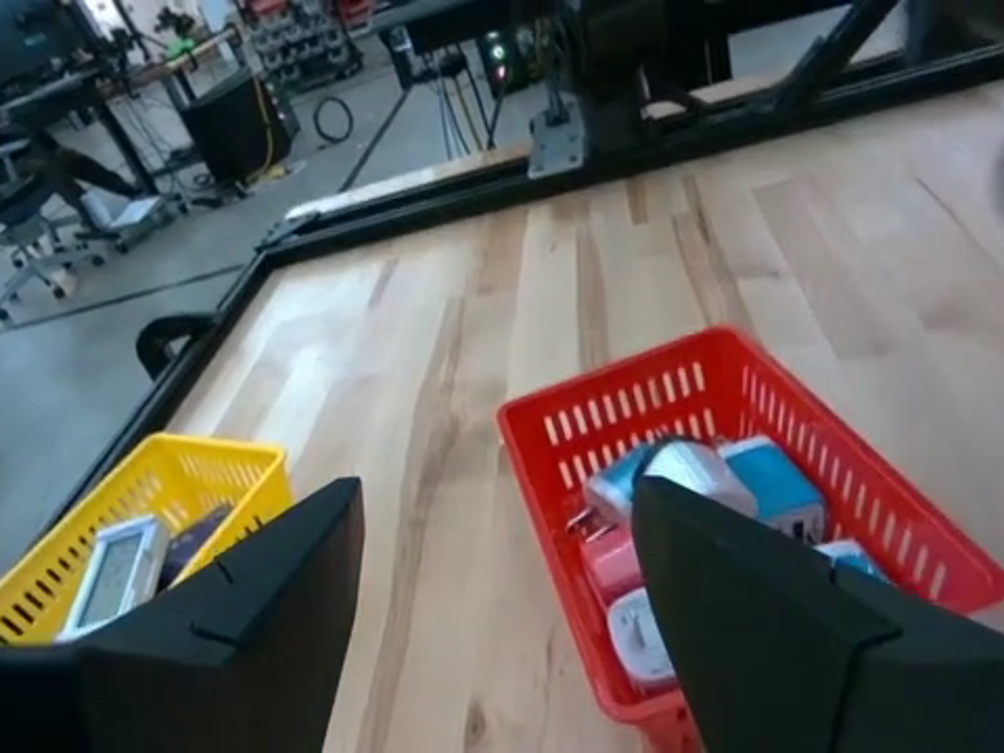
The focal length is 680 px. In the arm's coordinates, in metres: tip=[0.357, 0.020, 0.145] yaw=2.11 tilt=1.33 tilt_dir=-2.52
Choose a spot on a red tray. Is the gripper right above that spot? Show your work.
Red tray: at (701, 388)
Spot straight below the gripper: below the image
Error right in the image: about 0.070 m
Error up in the image: about 0.175 m
Image right, in the arm's axes = (cos(yaw), sin(yaw)) = (cos(2.11), sin(2.11)) = (-0.513, 0.858)
Image up, in the arm's axes = (-sin(yaw), cos(yaw)) = (-0.858, -0.513)
Move = error right * image right + error up * image up = 0.070 * (-0.513, 0.858) + 0.175 * (-0.858, -0.513) = (-0.186, -0.030) m
New position = tip + move = (0.357, 0.020) + (-0.186, -0.030) = (0.171, -0.010) m
Length of the move = sqrt((-0.186)^2 + (-0.030)^2) = 0.188 m
Lined up (within 0.02 m)? 0.188 >= 0.02, so no
